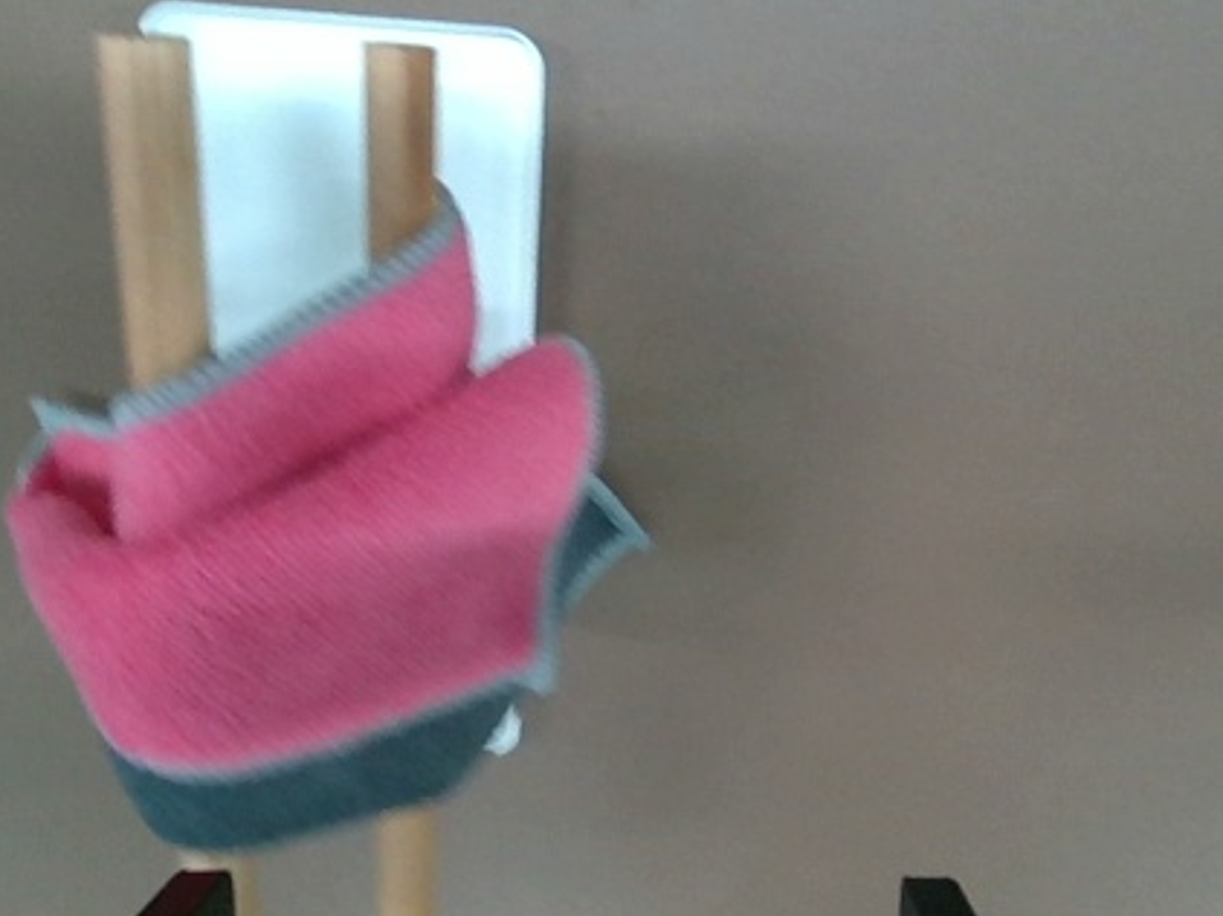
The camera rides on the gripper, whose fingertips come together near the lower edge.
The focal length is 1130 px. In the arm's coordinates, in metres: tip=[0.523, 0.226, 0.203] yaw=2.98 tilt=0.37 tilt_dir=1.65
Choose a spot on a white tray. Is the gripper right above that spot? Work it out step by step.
White tray: at (276, 76)
Spot straight below the gripper: (554, 543)
Gap right in the picture ≈ -0.067 m
Gap up in the picture ≈ 0.095 m
Picture right, in the arm's axes = (cos(yaw), sin(yaw)) = (cos(2.98), sin(2.98)) = (-0.987, 0.161)
Picture up, in the arm's axes = (-sin(yaw), cos(yaw)) = (-0.161, -0.987)
Move = gap right × picture right + gap up × picture up = -0.067 × (-0.987, 0.161) + 0.095 × (-0.161, -0.987) = (0.051, -0.105) m
Target = tip + move = (0.523, 0.226) + (0.051, -0.105) = (0.574, 0.121) m
Distance to move = √(0.051² + (-0.105)²) = 0.117 m
Lined up (within 0.02 m)? 0.117 ≥ 0.02, so no
